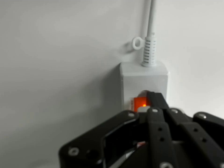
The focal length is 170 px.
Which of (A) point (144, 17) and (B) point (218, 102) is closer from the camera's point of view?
(A) point (144, 17)

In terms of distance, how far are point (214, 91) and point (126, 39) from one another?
12.9 centimetres

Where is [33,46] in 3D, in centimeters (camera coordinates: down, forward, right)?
(-4.1, 19.4, -8.5)

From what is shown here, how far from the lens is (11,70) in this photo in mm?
208

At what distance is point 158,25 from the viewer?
0.586ft

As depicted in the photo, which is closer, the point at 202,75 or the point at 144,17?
the point at 144,17

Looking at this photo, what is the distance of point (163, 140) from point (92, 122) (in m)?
0.161

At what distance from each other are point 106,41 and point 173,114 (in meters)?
0.109

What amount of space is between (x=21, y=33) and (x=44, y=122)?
118 millimetres

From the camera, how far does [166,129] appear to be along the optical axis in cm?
9.5

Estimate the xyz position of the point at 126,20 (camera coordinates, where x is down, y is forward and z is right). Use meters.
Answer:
(-0.066, 0.178, 0.015)

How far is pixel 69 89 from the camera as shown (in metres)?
0.215

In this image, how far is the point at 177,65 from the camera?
0.197 m

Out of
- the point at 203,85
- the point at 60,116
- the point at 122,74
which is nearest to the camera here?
the point at 122,74

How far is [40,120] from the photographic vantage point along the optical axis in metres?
0.238

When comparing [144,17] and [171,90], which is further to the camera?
[171,90]

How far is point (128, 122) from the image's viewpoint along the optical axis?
4.36 inches

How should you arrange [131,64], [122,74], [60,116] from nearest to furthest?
[122,74] → [131,64] → [60,116]

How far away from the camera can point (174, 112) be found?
4.81 inches

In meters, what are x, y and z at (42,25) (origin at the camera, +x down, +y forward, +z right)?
(-0.061, 0.184, -0.072)

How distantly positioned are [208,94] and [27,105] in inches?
9.18

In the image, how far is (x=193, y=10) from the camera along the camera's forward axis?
171mm

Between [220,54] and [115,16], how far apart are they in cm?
12.7
